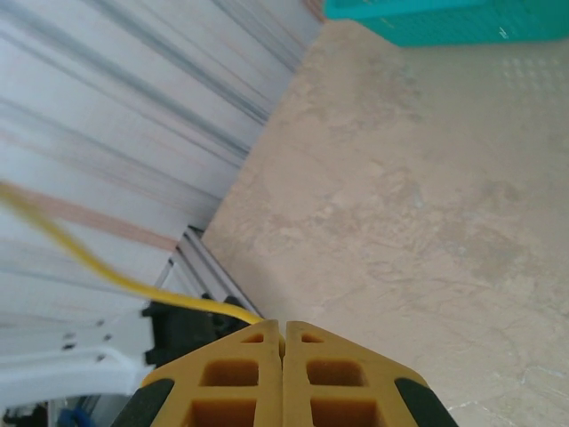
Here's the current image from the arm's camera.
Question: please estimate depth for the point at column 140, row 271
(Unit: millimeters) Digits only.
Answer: 662

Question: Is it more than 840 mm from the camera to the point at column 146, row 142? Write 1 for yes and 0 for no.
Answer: 0

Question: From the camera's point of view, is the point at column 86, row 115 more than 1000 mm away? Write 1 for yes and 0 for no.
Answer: 0

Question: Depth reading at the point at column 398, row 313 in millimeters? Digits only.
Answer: 329

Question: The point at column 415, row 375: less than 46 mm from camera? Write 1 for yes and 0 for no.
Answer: 0

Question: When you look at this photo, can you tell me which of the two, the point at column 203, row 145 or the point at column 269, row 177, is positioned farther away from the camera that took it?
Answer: point at column 203, row 145

